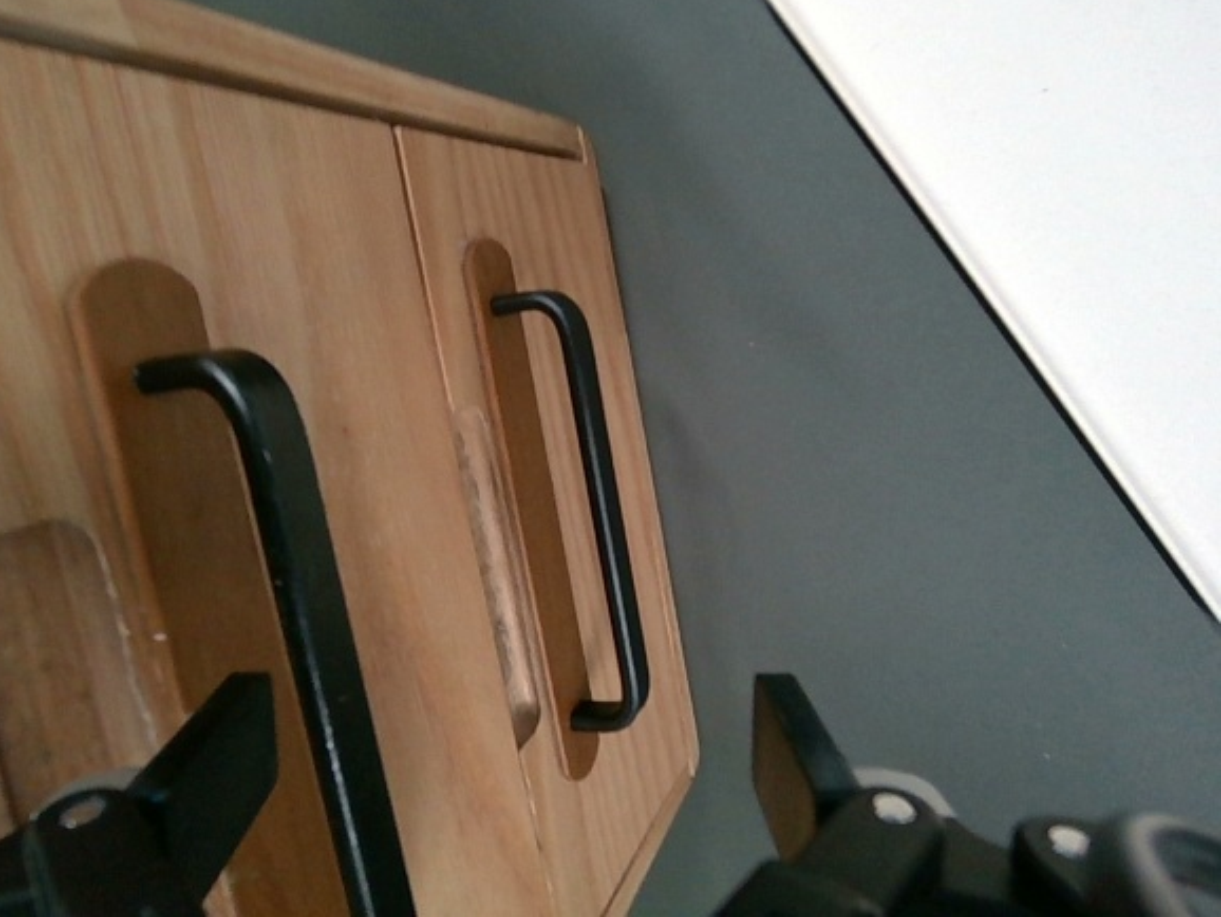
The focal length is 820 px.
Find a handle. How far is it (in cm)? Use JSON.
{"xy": [246, 387], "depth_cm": 15.2}
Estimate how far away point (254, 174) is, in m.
0.20
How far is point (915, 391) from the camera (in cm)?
36.7
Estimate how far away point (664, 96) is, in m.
0.39
